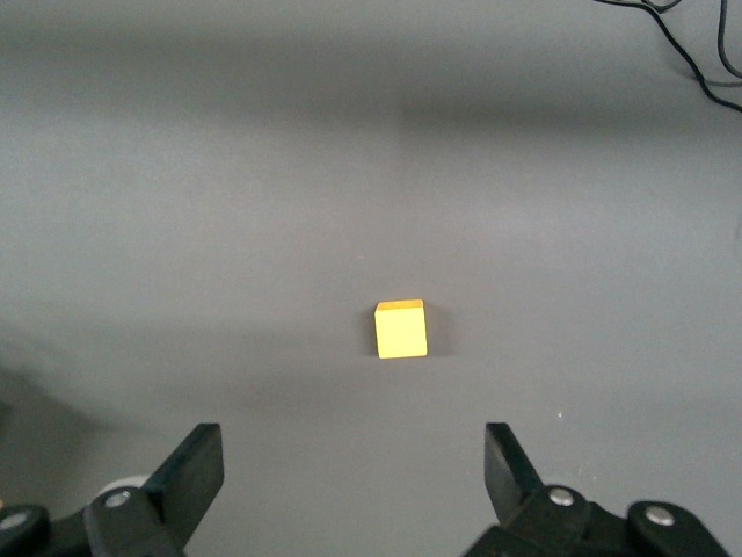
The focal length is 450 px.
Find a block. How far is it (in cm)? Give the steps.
Position in the image: (400, 319)
Endpoints: (377, 331), (424, 327)
Apparent size = √((424 - 377)² + (331 - 327)²) = 47 px
Physical size ≈ 4.9 cm
Depth = focal length · physical size / apparent size = 450 · 4.9 / 47 = 46.9 cm
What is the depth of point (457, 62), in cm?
47.1
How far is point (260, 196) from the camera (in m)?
0.500
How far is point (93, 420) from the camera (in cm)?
54.6
